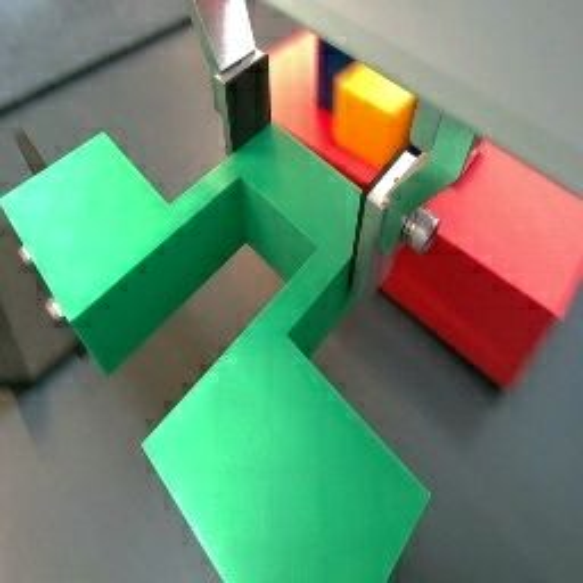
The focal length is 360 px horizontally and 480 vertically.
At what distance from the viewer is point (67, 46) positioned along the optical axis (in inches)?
14.92

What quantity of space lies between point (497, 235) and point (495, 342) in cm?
4.0

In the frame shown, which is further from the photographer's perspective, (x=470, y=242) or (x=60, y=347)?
(x=60, y=347)

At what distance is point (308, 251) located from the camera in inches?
5.51

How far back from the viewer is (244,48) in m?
0.145

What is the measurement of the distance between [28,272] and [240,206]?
173 millimetres

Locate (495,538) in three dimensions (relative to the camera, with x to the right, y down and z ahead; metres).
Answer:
(0.094, 0.083, 0.157)

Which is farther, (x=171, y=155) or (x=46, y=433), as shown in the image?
(x=171, y=155)

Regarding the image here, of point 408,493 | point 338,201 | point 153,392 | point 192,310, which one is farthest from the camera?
point 192,310

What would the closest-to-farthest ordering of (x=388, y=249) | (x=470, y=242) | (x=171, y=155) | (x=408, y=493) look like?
(x=408, y=493) → (x=388, y=249) → (x=470, y=242) → (x=171, y=155)

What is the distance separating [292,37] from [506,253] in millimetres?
341

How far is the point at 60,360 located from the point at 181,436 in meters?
0.147

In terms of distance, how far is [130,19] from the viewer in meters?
0.411

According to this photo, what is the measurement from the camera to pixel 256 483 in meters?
0.096

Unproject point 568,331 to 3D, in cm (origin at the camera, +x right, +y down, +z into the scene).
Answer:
(16.8, 1.8, 20.8)

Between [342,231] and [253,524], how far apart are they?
0.274 ft

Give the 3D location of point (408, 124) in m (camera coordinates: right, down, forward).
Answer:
(0.067, -0.068, 0.193)

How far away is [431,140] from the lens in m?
0.100

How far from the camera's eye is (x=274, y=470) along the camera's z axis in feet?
0.320

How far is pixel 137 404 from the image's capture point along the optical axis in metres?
0.196

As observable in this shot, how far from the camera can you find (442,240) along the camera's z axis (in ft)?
0.575

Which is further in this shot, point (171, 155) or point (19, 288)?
point (171, 155)

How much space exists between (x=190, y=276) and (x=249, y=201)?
36mm
